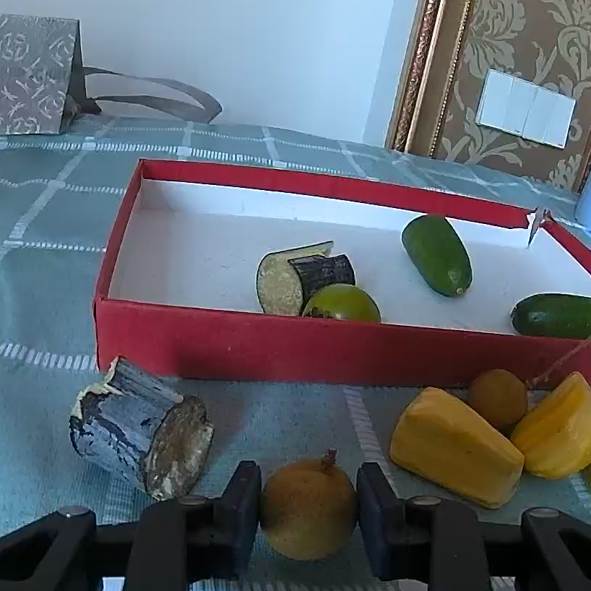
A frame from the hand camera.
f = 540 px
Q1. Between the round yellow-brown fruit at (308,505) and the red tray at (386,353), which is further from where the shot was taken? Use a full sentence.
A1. Between the red tray at (386,353) and the round yellow-brown fruit at (308,505), the greater distance from the camera belongs to the red tray.

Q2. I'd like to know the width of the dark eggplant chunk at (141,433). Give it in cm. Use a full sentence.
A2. The dark eggplant chunk at (141,433) is approximately 3.0 centimetres in width.

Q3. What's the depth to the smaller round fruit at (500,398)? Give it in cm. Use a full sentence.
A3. The camera depth at the smaller round fruit at (500,398) is 21.1 centimetres.

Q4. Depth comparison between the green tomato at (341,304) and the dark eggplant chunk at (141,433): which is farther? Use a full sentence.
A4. Comparing how far the green tomato at (341,304) and the dark eggplant chunk at (141,433) are from the camera, the farther is the green tomato.

